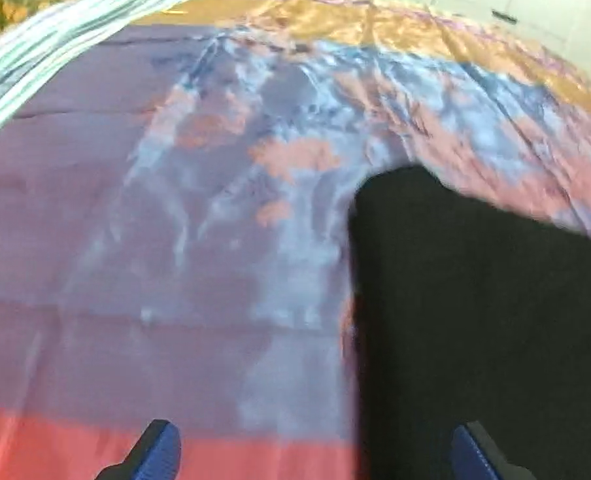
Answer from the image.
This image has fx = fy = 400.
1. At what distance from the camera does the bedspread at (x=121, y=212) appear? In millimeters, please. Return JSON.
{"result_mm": 277}
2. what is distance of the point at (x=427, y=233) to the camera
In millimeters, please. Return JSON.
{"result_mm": 259}
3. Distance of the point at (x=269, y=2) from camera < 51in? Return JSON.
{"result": true}
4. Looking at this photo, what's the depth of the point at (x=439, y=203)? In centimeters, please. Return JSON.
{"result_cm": 28.2}
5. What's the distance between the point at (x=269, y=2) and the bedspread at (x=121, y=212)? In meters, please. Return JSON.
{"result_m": 0.875}
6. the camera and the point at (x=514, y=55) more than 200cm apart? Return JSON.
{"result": false}
